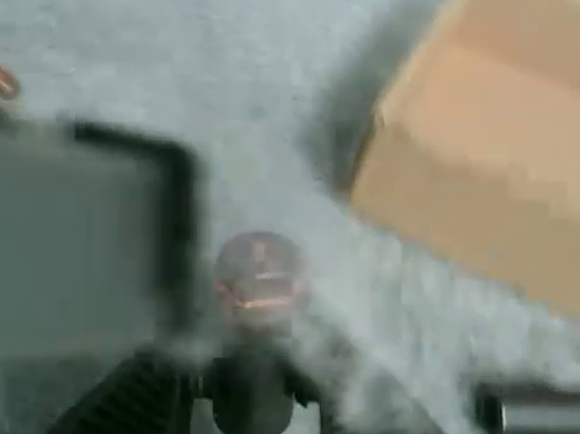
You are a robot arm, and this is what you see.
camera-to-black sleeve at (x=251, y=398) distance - 10.6 centimetres
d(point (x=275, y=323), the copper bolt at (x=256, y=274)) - 1.0 centimetres
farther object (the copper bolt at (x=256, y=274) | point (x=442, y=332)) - point (x=442, y=332)
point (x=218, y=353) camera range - 10.4 centimetres
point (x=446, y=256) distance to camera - 21.8 centimetres
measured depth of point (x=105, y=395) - 9.1 centimetres
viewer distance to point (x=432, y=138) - 26.3 centimetres
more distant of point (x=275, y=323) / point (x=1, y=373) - point (x=1, y=373)
